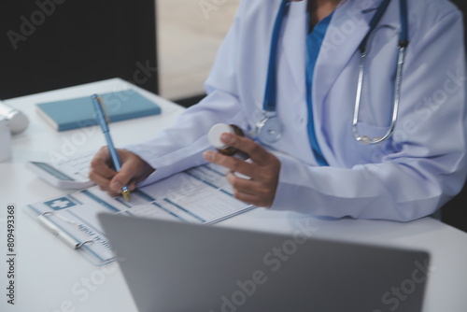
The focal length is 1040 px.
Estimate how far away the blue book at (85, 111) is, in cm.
177.8
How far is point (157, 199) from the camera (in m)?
1.452
